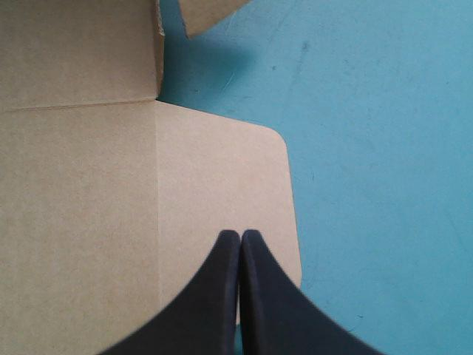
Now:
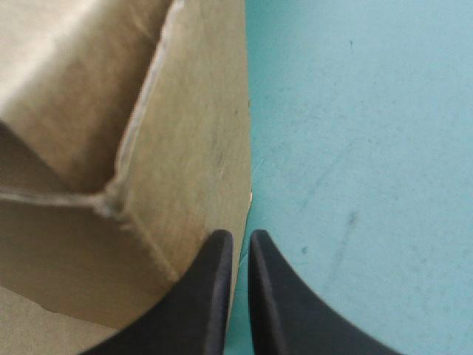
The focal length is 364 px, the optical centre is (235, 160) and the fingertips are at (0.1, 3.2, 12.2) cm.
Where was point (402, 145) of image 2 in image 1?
out of view
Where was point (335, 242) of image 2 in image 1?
[294, 61]
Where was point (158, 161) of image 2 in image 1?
out of view
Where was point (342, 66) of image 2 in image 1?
out of view
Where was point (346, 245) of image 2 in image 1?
[302, 63]
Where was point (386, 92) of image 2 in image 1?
out of view
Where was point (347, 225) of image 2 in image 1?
[302, 50]
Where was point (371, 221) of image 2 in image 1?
[317, 47]
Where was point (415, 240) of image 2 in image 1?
[347, 56]
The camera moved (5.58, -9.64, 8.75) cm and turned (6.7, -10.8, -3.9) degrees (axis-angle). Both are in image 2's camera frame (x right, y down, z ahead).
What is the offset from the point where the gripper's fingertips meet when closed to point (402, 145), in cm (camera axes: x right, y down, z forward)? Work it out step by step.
In image 1: out of view, so can't triangulate
Estimated depth ≈ 25.5 cm
Right of the camera = (x - centre x) × depth / focal length = (402 - 235) × 25.5 / 364 = 11.7 cm
Down from the camera = (y - centre y) × depth / focal length = (145 - 160) × 25.5 / 364 = -1.1 cm
From the fingertips = (right, down, depth) - fingertips = (11.7, -1.1, 25.5) - (0.1, 3.2, 12.2) = (11.6, -4.3, 13.3) cm
Would closing now pinch that exact spot? no
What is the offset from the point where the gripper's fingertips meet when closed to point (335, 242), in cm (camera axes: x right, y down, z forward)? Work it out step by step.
In image 1: (294, 61)
Lens distortion: small
Without the rotation = (294, 61) rotated by (-6.7, 10.8, 3.9) degrees = (371, 108)
Shift in y = 108 - 242 = -134 px
Pixels from centre = 108 - 160 = -52 px
Depth = (focal length × move down - pixels from centre × move ahead) / shift = (364 × (-9.64) - (-52) × 8.75) / (-134) = (-3508.96 - (-455)) / (-134) = -3053.96 / (-134) = 22.8 cm
Right of the camera = (x - centre x) × depth / focal length = (335 - 235) × 22.8 / 364 = 6.3 cm
Down from the camera = (y - centre y) × depth / focal length = (242 - 160) × 22.8 / 364 = 5.1 cm
From the fingertips = (right, down, depth) - fingertips = (6.3, 5.1, 22.8) - (0.1, 3.2, 12.2) = (6.2, 1.9, 10.6) cm
Would closing now pinch that exact spot? no
